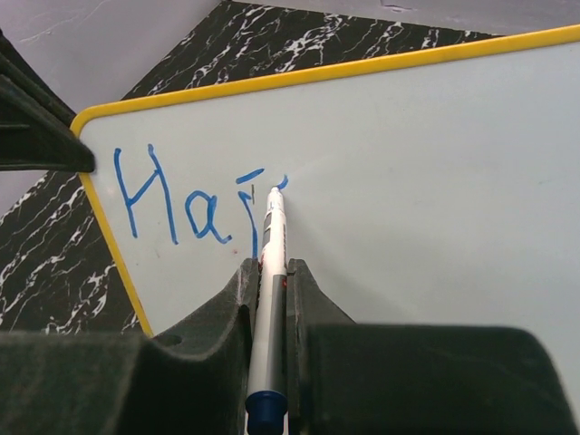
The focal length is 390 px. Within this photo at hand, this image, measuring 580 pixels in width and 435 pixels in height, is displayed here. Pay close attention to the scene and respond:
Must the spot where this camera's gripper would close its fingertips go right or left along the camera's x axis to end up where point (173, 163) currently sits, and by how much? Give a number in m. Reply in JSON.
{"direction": "left", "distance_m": 0.055}

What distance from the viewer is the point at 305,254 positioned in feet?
0.702

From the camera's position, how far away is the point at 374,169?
0.187 meters

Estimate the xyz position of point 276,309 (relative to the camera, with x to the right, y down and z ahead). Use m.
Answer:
(-0.004, 0.026, 0.109)

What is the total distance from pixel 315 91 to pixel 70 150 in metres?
0.134

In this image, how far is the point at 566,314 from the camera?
194mm

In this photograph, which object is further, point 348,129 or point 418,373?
point 348,129

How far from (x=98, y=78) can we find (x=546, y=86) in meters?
0.712

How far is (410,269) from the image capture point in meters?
0.204

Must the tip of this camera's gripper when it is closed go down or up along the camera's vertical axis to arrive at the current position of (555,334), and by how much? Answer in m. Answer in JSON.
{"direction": "down", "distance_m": 0.042}

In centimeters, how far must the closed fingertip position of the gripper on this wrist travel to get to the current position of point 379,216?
7.2

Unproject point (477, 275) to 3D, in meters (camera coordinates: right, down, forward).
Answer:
(0.095, 0.030, 0.197)

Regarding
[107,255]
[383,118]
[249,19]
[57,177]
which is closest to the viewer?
[383,118]

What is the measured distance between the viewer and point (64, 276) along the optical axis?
0.489 metres

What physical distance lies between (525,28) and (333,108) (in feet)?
1.577

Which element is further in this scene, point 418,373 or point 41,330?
point 41,330

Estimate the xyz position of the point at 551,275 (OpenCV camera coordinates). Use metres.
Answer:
(0.128, 0.028, 0.188)

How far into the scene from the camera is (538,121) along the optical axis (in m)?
0.162

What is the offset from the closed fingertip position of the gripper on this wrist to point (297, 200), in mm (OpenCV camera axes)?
(10, -28, 53)

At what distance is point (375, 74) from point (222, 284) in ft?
0.470

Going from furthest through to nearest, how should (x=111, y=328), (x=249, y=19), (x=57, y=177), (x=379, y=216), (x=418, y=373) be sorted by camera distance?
(x=249, y=19), (x=57, y=177), (x=111, y=328), (x=379, y=216), (x=418, y=373)

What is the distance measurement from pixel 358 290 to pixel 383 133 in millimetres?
87

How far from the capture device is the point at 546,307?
0.641 feet

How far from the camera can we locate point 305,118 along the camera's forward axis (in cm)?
18.3

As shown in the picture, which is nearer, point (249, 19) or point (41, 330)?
point (41, 330)

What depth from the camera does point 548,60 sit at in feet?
0.500

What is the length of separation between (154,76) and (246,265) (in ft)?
2.137
